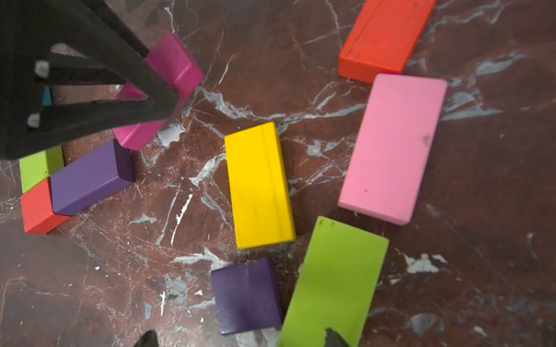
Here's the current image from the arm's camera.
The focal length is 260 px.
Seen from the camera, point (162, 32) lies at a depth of 7.7 inches.
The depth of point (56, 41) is 3.0 inches.
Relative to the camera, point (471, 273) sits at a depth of 4.7 inches.
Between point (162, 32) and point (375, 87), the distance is 6.3 inches.
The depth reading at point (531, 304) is 4.4 inches.
